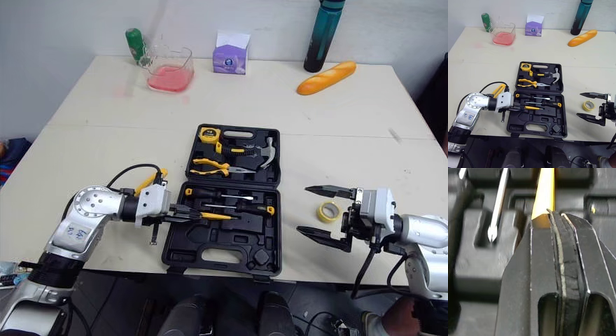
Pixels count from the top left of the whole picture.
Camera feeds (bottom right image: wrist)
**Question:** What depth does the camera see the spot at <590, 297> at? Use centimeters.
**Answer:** about 5.9 centimeters

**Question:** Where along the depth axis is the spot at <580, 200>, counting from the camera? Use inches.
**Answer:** about 5.2 inches

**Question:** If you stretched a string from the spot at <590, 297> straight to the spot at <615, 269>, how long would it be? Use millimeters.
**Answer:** about 12 millimeters

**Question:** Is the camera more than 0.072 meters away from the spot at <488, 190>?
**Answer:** yes

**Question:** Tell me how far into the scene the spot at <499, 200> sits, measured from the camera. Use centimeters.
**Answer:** about 13.0 centimeters

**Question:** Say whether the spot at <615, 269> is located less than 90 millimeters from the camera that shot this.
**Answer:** yes

